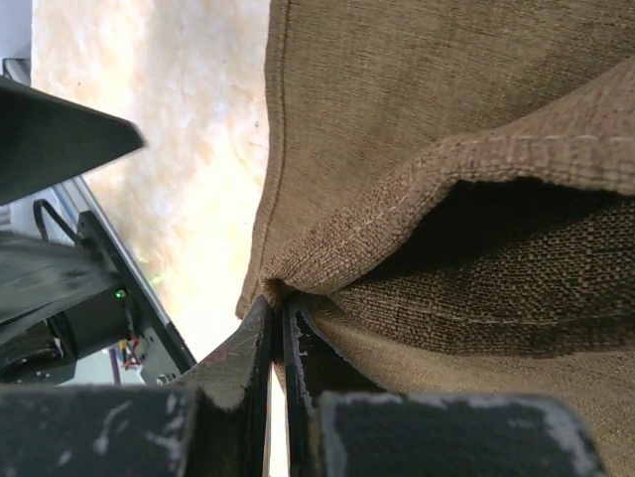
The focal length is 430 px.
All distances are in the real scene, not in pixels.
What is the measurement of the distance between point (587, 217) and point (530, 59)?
0.178ft

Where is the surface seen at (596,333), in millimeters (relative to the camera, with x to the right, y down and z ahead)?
(79, 27, 125)

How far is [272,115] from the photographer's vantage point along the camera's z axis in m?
0.214

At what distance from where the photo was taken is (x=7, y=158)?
0.579 feet

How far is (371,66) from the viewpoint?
0.174m

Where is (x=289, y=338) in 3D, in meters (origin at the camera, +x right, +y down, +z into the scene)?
(-0.007, 0.024, 0.101)

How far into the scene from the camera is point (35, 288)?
116mm

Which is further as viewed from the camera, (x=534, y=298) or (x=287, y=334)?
(x=534, y=298)

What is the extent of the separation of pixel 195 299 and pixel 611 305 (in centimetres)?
27.8

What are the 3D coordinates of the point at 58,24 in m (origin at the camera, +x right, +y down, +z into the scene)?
(-0.221, -0.182, 0.349)

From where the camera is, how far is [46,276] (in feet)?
0.378

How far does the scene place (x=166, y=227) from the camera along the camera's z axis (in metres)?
0.329

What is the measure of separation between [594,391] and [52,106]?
0.742 ft

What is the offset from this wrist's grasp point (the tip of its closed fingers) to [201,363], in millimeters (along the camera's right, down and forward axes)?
(-10, 4, -64)

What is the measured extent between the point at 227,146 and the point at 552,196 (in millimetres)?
180

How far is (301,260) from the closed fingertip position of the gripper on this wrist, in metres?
0.023

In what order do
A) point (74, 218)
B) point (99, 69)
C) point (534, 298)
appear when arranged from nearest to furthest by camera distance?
point (534, 298), point (99, 69), point (74, 218)

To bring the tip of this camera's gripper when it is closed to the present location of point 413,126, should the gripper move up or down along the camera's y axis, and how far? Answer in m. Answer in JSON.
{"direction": "up", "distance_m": 0.065}

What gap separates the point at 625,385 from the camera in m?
0.138

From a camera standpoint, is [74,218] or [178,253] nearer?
[178,253]

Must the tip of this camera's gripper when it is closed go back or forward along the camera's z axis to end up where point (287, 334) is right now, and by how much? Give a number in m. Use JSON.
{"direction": "back", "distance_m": 0.042}

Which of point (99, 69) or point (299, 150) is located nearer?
point (299, 150)

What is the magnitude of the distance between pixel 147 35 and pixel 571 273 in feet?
0.897

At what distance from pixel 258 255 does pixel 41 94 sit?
138 millimetres

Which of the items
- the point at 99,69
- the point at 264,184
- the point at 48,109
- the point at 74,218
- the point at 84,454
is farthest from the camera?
the point at 74,218

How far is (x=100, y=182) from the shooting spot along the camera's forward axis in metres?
0.387

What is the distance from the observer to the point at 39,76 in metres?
0.410
